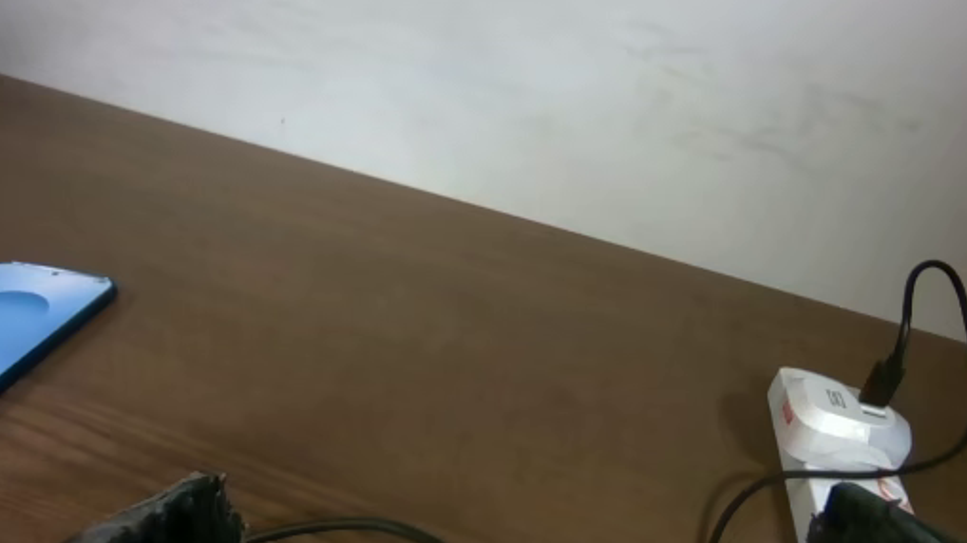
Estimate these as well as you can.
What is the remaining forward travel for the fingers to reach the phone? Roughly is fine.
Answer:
About 9 in.
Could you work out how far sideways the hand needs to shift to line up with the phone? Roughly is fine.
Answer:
Roughly 12 in to the left.
